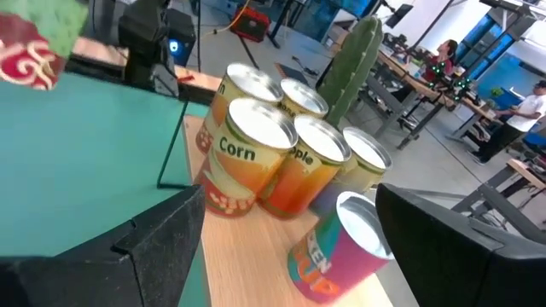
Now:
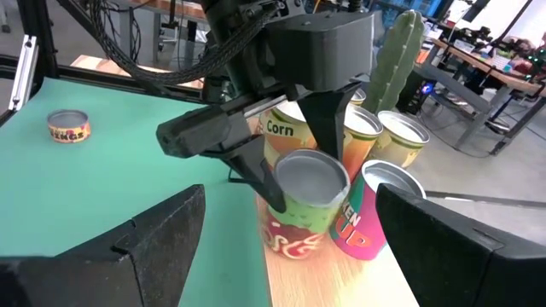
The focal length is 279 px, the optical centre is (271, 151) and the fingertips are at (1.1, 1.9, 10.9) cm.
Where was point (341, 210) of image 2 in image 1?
[307, 249]
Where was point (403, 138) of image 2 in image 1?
[368, 163]
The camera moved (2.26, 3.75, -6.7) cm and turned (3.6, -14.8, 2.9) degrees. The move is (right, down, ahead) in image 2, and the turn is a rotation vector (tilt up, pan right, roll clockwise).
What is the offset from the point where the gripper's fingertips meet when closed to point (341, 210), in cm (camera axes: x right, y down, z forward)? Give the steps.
Match in image 1: (307, 249)
Lens distortion: small
Without the rotation = (307, 249) rotated by (-3.6, 14.8, -2.9) degrees = (393, 273)
Shift in y = 273 - 210 = 63 px
Pixels from centre = 273 - 151 = 122 px
Depth = (focal length * move down - pixels from centre * move ahead) / shift = (279 * 3.75 - 122 * (-6.7)) / 63 = (1046.25 - (-817.4)) / 63 = 1863.65 / 63 = 29.6 cm
Right of the camera = (x - centre x) * depth / focal length = (341 - 271) * 29.6 / 279 = 7.4 cm
Down from the camera = (y - centre y) * depth / focal length = (210 - 151) * 29.6 / 279 = 6.3 cm
From the fingertips = (right, down, depth) - fingertips = (7.4, 6.3, 29.6) - (1.1, 1.9, 10.9) = (6.3, 4.4, 18.7) cm
Would closing now pinch that exact spot? no
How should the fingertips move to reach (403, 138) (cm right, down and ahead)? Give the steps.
Match in image 1: (368, 163)
Lens distortion: small
Without the rotation = (368, 163) rotated by (-3.6, 14.8, -2.9) degrees = (461, 176)
Shift in x = 461 - 403 = 58 px
Pixels from centre = 461 - 271 = 190 px
Depth = (focal length * move right - pixels from centre * move ahead) / shift = (279 * 2.26 - 190 * (-6.7)) / 58 = (630.54 - (-1273)) / 58 = 1903.54 / 58 = 32.8 cm
Right of the camera = (x - centre x) * depth / focal length = (403 - 271) * 32.8 / 279 = 15.5 cm
Down from the camera = (y - centre y) * depth / focal length = (138 - 151) * 32.8 / 279 = -1.5 cm
From the fingertips = (right, down, depth) - fingertips = (15.5, -1.5, 32.8) - (1.1, 1.9, 10.9) = (14.4, -3.4, 21.9) cm
Would closing now pinch that exact spot? no
